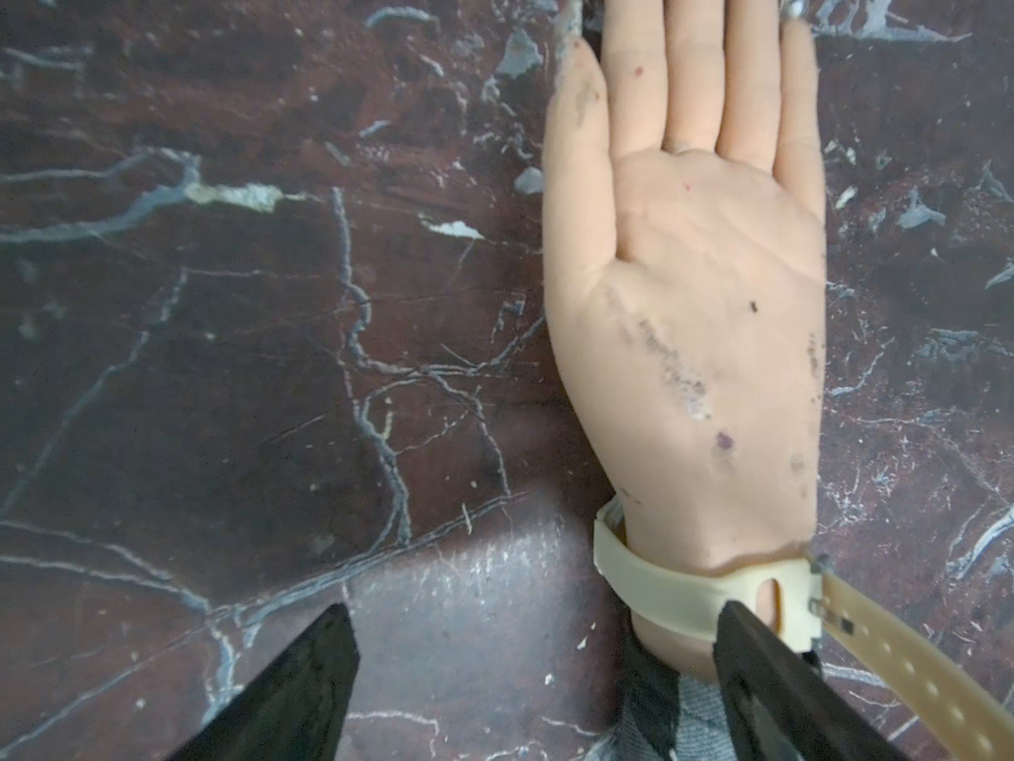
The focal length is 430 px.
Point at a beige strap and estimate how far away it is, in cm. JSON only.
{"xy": [968, 720], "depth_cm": 6.9}
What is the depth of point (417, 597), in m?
0.128
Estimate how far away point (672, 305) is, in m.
0.095
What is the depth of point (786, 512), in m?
0.103
